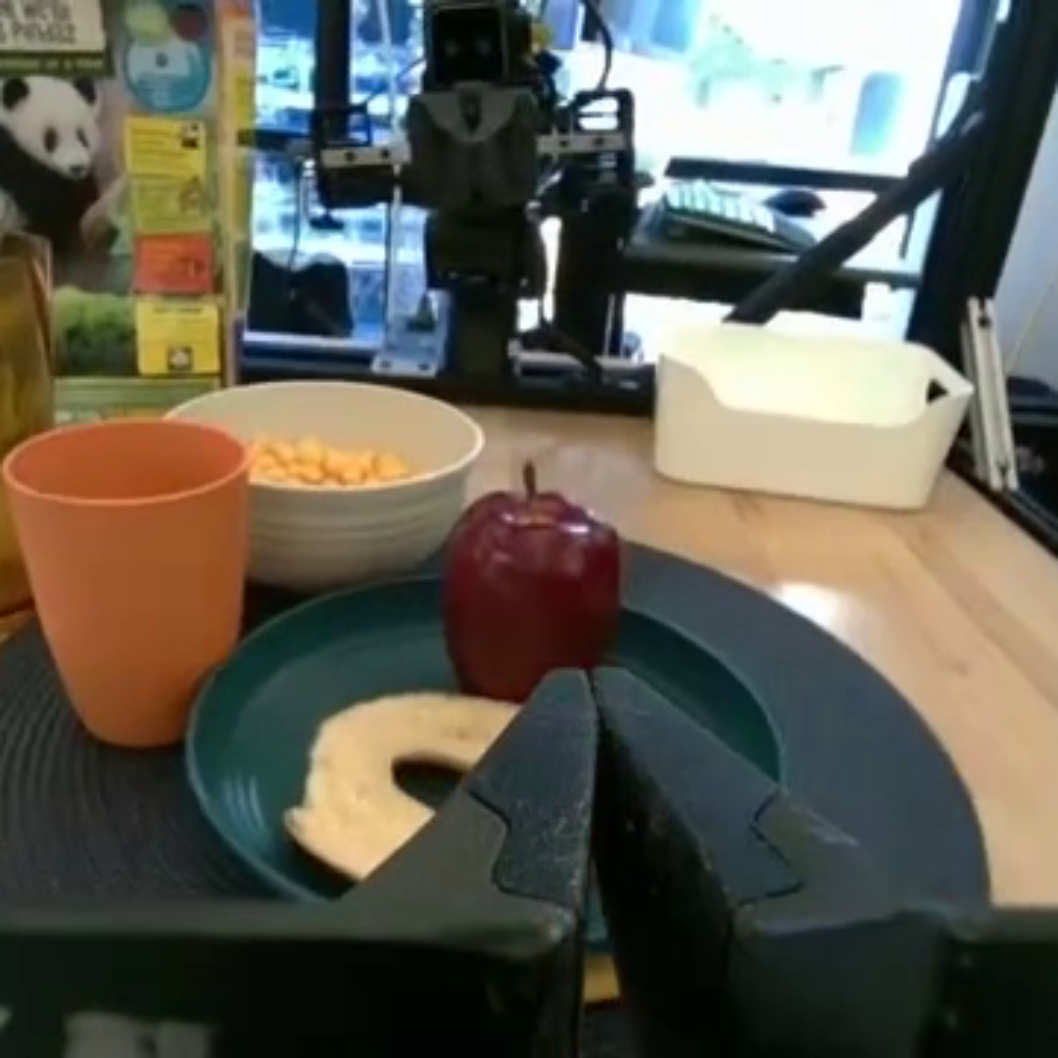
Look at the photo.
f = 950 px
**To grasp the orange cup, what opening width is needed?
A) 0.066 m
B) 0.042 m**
A

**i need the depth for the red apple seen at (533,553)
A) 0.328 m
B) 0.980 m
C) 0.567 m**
A

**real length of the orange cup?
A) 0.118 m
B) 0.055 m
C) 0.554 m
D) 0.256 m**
A

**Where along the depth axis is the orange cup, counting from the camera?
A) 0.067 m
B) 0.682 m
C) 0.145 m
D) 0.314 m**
D

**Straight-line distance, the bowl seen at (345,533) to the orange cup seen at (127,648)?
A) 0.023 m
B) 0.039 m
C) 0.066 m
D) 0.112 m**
D

